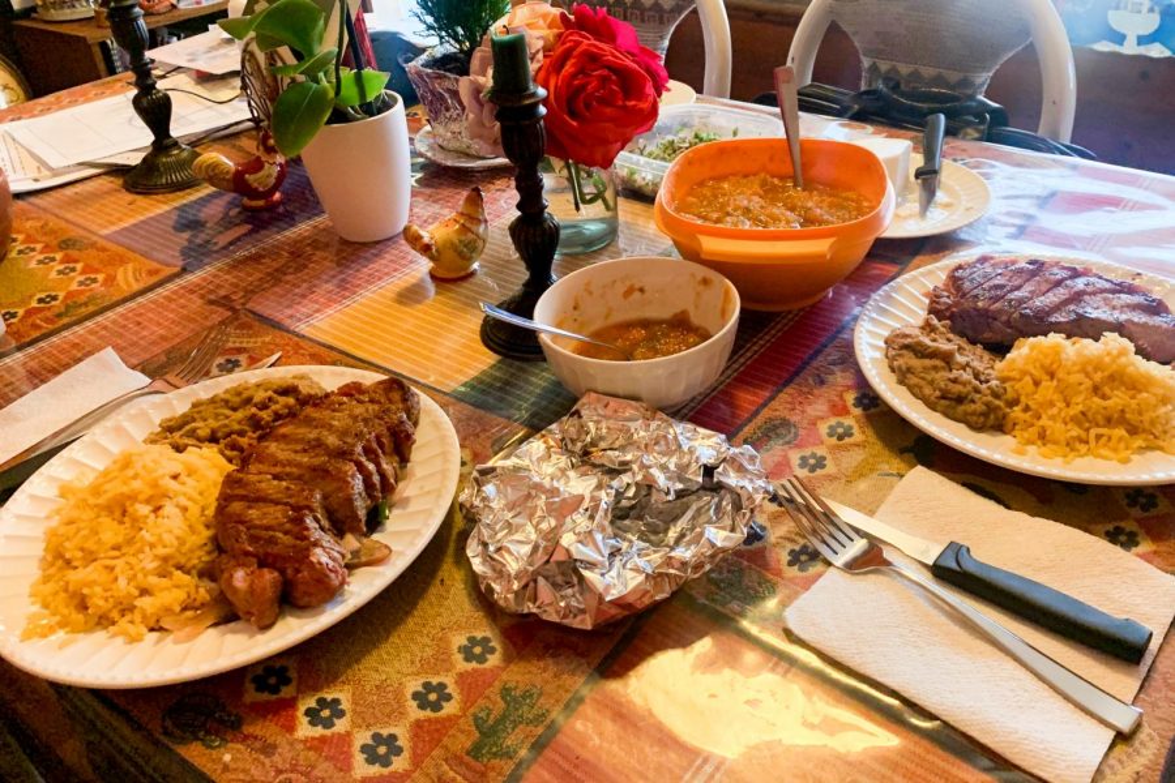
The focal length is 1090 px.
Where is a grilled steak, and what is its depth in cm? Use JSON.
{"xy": [310, 496], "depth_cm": 52.7}
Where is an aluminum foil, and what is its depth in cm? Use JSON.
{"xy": [607, 513], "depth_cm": 52.7}
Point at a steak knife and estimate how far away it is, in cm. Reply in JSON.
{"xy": [1015, 591], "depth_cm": 49.0}
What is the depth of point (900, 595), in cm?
50.7
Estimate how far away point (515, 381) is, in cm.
69.1
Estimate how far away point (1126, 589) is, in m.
0.499
